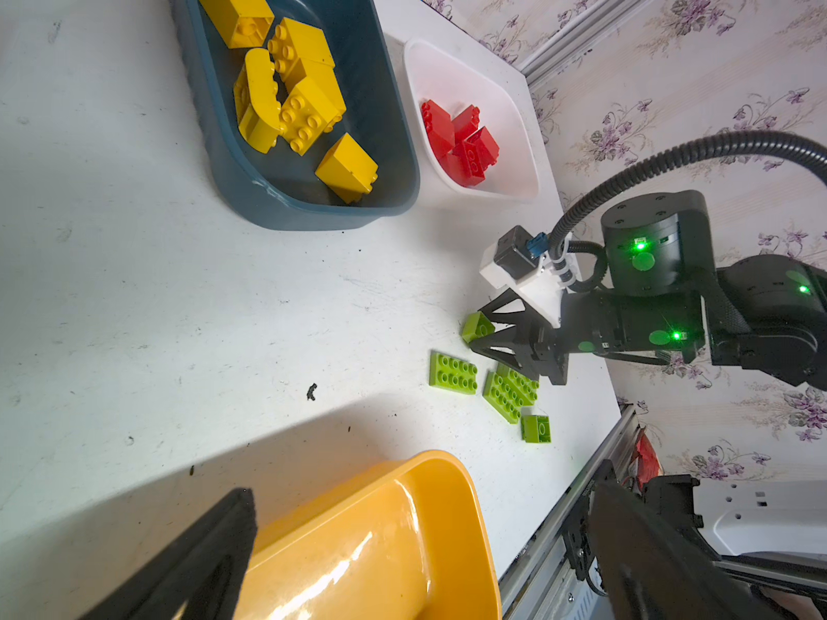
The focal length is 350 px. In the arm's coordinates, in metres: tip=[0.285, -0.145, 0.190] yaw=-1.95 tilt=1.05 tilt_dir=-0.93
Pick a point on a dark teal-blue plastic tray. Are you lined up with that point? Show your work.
Dark teal-blue plastic tray: at (270, 186)
Spot straight below the gripper: (235, 472)
Error right in the image ≈ -0.026 m (measured parallel to the ground, though from here the point appears right of the landing spot)
Error up in the image ≈ 0.150 m
Image right, in the arm's axes = (cos(yaw), sin(yaw)) = (cos(-1.95), sin(-1.95)) = (-0.370, -0.929)
Image up, in the arm's axes = (-sin(yaw), cos(yaw)) = (0.929, -0.370)
Move = error right × image right + error up × image up = -0.026 × (-0.370, -0.929) + 0.150 × (0.929, -0.370) = (0.149, -0.031) m
New position = tip + move = (0.285, -0.145) + (0.149, -0.031) = (0.434, -0.176) m
Distance to move = √(0.149² + (-0.031)²) = 0.152 m
Lined up (within 0.02 m)? 0.152 ≥ 0.02, so no
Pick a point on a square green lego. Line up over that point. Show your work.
Square green lego: at (452, 373)
Spot straight below the gripper: (235, 472)
Error right in the image ≈ 0.195 m
Error up in the image ≈ 0.082 m
Image right, in the arm's axes = (cos(yaw), sin(yaw)) = (cos(-1.95), sin(-1.95)) = (-0.370, -0.929)
Image up, in the arm's axes = (-sin(yaw), cos(yaw)) = (0.929, -0.370)
Move = error right × image right + error up × image up = 0.195 × (-0.370, -0.929) + 0.082 × (0.929, -0.370) = (0.004, -0.211) m
New position = tip + move = (0.285, -0.145) + (0.004, -0.211) = (0.289, -0.356) m
Distance to move = √(0.004² + (-0.211)²) = 0.211 m
Lined up to begin with (within 0.02 m)? 0.211 ≥ 0.02, so no
